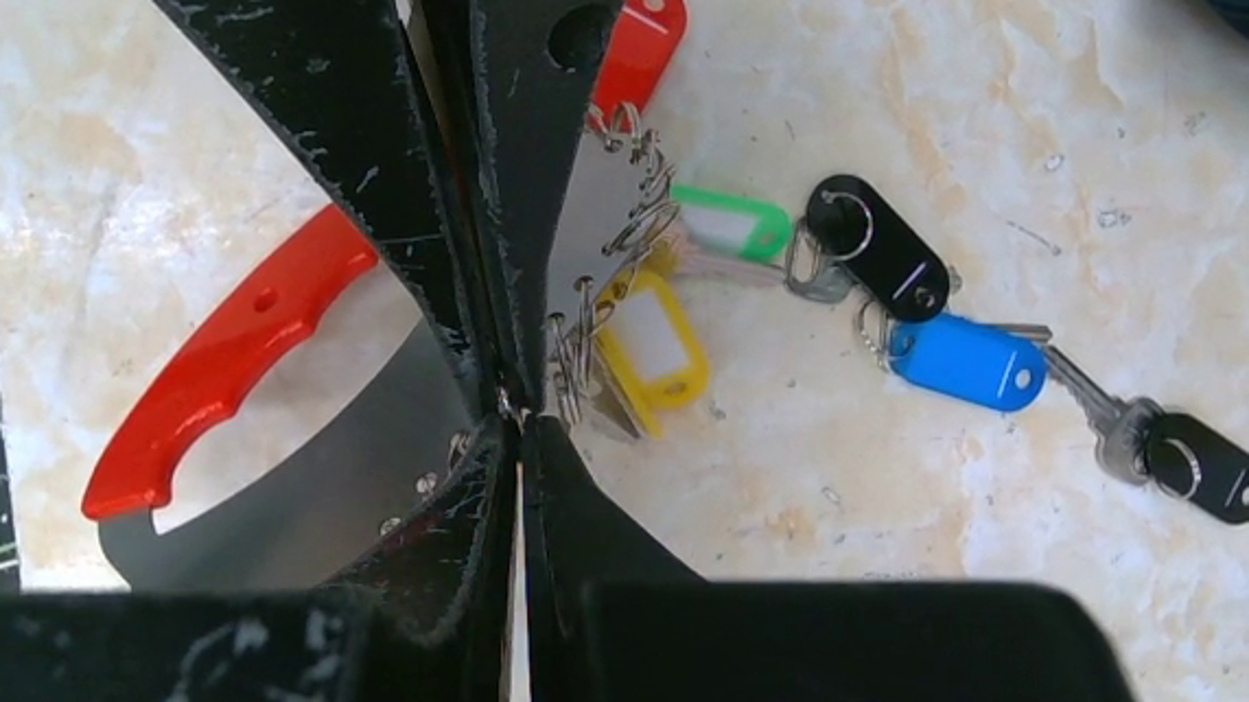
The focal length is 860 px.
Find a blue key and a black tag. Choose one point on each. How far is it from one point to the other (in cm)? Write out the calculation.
Blue key: at (970, 361), depth ≈ 24.1 cm
Black tag: at (851, 221), depth ≈ 23.3 cm
Offset in the image plane ≈ 5.3 cm
Depth offset = 24.1 − 23.3 = 0.8 cm
Total distance = √(offset in the image plane² + depth offset²) = √(5.3² + 0.8²) = 5.4 cm
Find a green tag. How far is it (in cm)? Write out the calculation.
Pixel: (751, 230)
Edges: (723, 250), (734, 196)
Apparent size = √((734 − 723)² + (250 − 196)²) = 55 px
True size ≈ 1.4 cm
Depth = focal length × true size ÷ apparent size = 860 × 1.4 ÷ 55 = 21.9 cm
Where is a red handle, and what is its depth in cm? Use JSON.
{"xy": [274, 309], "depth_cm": 18.8}
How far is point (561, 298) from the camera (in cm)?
17.6
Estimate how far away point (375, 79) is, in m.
0.09
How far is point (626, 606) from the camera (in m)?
0.04
